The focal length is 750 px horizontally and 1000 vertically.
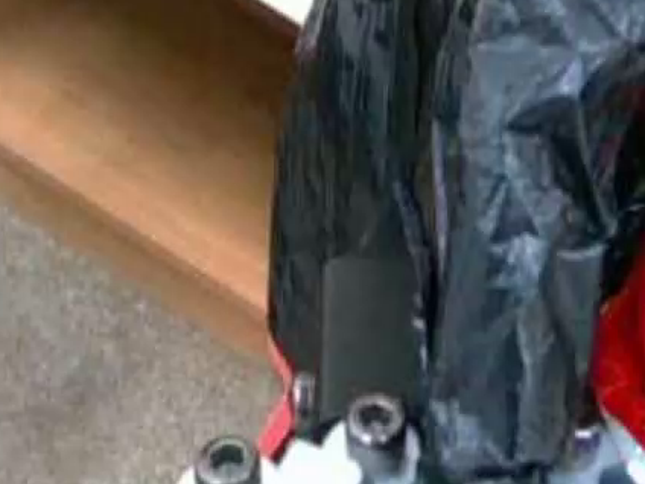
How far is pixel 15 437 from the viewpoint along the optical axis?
58.7 cm

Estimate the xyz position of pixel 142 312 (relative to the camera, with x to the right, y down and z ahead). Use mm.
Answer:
(-165, 48, 682)

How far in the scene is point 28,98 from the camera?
0.682 m

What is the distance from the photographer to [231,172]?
0.712 m

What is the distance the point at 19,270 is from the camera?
26.19 inches

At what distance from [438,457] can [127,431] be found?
57.3 cm

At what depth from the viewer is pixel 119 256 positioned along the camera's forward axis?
0.679 m

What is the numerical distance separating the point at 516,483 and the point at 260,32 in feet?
2.589

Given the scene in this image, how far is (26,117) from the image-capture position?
2.196 ft

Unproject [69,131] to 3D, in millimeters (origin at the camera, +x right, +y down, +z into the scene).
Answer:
(-229, -75, 676)

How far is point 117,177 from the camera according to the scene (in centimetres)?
66.6

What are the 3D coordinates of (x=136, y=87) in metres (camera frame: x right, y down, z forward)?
(-0.182, -0.113, 0.731)

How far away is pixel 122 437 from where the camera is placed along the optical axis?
61.4cm

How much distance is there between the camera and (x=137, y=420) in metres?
0.626
